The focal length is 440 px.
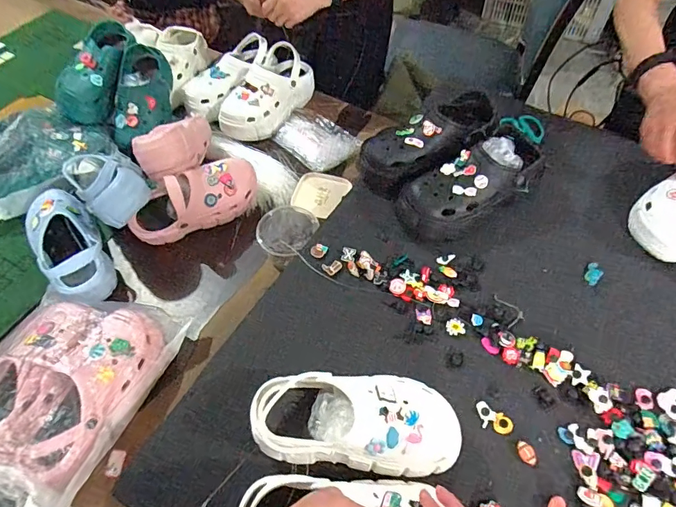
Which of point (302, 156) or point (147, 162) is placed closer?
point (147, 162)

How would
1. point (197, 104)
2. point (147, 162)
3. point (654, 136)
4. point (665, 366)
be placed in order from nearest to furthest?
point (665, 366) < point (654, 136) < point (147, 162) < point (197, 104)

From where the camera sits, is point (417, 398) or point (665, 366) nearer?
point (417, 398)

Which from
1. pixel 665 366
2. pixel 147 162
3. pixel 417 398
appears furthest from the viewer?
pixel 147 162

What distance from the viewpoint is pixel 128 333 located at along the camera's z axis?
69.5 cm

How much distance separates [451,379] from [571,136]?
65.8 centimetres

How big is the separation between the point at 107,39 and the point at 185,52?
0.185 meters

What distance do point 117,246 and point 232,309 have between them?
0.888 feet

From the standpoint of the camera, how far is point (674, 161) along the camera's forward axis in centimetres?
68.2

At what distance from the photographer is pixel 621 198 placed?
2.564 ft

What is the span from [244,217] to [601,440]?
708mm

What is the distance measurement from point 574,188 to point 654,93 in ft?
0.605

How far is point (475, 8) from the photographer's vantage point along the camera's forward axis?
2.222 meters

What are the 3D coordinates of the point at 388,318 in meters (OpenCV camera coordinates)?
(0.076, 0.098, 0.668)

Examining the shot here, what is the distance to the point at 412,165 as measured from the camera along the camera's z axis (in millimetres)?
762

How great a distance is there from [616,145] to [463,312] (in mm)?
557

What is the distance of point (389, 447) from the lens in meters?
0.488

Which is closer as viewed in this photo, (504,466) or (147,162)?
(504,466)

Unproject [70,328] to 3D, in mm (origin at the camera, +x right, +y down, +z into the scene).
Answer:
(-415, 117, 684)

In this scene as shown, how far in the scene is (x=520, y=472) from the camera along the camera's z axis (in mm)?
545

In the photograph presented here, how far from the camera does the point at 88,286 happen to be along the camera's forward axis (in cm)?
77.5

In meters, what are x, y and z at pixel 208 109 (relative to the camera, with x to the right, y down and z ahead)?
(-0.303, -0.337, 1.035)

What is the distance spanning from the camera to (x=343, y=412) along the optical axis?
1.706ft
